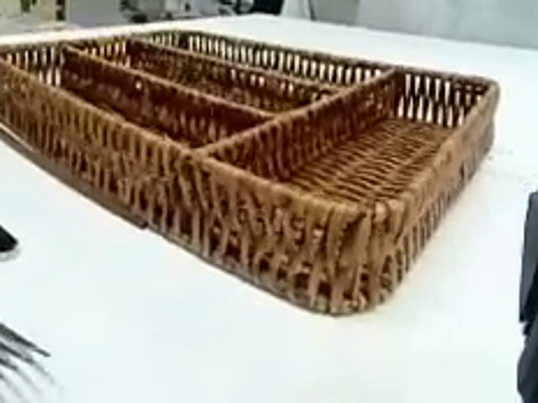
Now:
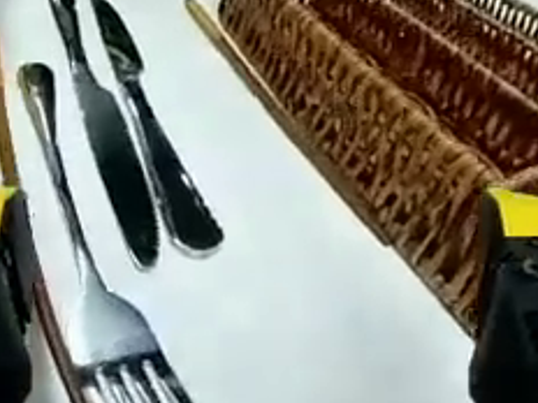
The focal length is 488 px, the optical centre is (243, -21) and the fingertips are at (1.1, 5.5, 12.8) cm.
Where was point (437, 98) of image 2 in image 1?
[168, 125]
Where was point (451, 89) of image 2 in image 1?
[175, 114]
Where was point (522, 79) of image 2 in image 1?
[245, 96]
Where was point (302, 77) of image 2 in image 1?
[56, 134]
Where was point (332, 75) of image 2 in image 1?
[80, 126]
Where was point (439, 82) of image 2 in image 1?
[166, 112]
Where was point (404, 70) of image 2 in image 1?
[140, 112]
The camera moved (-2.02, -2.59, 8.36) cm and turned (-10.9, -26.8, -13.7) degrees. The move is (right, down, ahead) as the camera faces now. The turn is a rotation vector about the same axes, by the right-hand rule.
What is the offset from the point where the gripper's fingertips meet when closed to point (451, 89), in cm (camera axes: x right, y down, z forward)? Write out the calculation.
Match in image 1: (175, 114)
Lens distortion: too large to triangulate
Depth by eye: about 25.2 cm
Right of the camera: about 11.7 cm
Down from the camera: about 6.2 cm
Offset = (right, down, depth) - fingertips = (11.7, 6.2, 25.2) - (1.1, 5.5, 12.8) = (10.6, 0.7, 12.4) cm
Between the fingers? no
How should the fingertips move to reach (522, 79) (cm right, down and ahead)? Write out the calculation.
Match in image 1: (245, 96)
Lens distortion: too large to triangulate
Depth by eye: about 29.3 cm
Right of the camera: about 19.3 cm
Down from the camera: about 7.0 cm
Offset = (right, down, depth) - fingertips = (19.3, 7.0, 29.3) - (1.1, 5.5, 12.8) = (18.2, 1.5, 16.5) cm
Between the fingers? no
